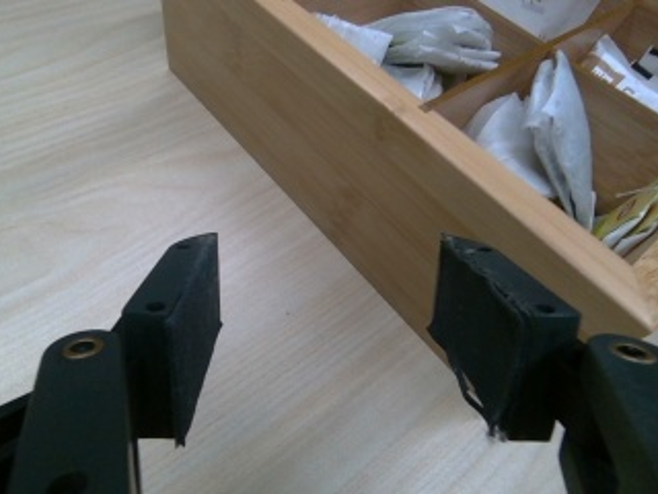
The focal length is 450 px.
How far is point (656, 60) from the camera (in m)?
0.19
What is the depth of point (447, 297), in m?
0.10
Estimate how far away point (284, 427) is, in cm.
15.1
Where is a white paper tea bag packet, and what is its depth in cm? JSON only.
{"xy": [556, 122], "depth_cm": 12.9}
